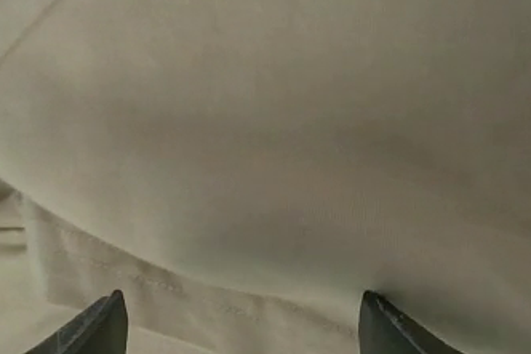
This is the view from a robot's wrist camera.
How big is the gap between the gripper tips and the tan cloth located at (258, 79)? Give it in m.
0.068 metres
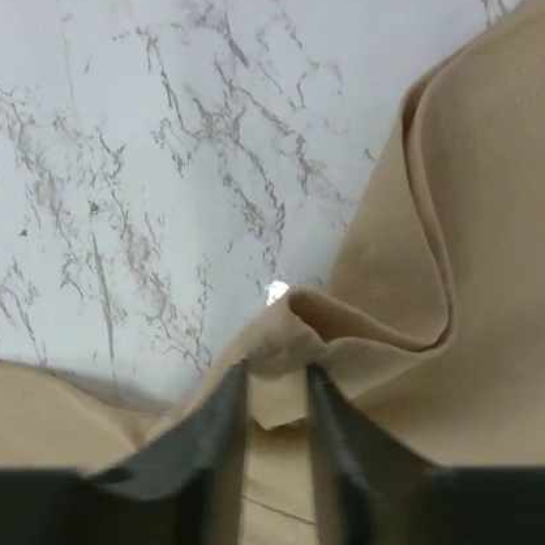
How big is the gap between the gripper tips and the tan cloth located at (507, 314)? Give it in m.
0.075 metres
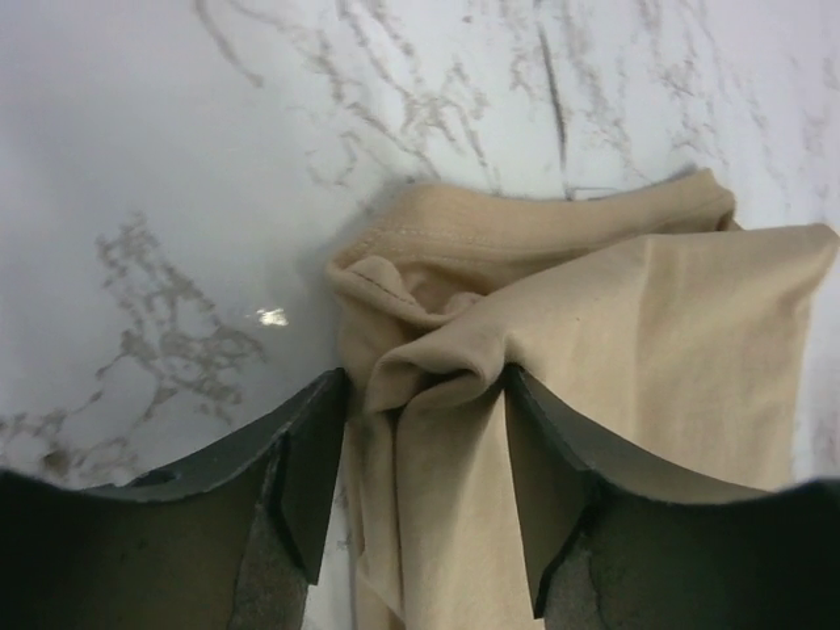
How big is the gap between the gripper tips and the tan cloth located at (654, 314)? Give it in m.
0.109 metres
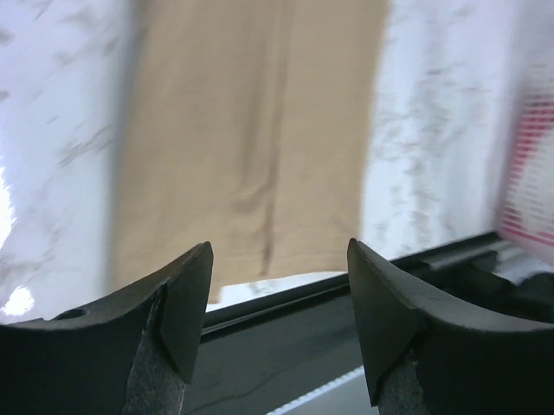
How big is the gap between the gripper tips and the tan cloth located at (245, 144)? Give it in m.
0.151 metres
